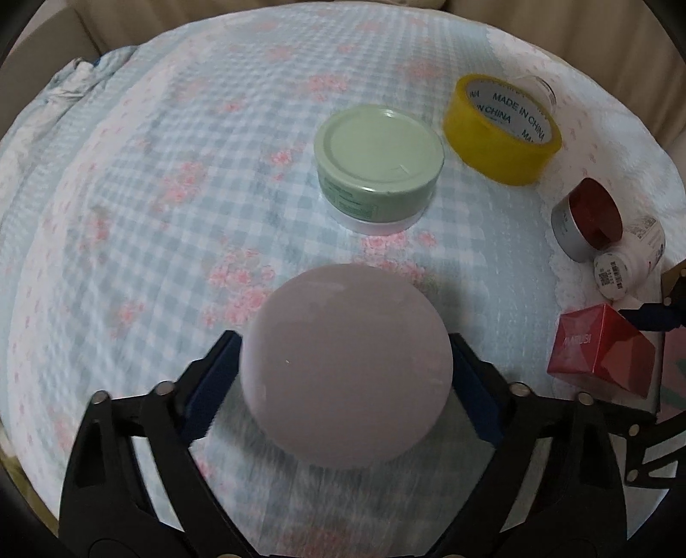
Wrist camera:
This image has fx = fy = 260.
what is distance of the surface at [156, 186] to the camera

Approximately 7.0 in.

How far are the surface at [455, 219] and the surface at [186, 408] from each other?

Approximately 6.6 in.

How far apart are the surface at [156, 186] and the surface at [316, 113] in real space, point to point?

Approximately 6.0 in.

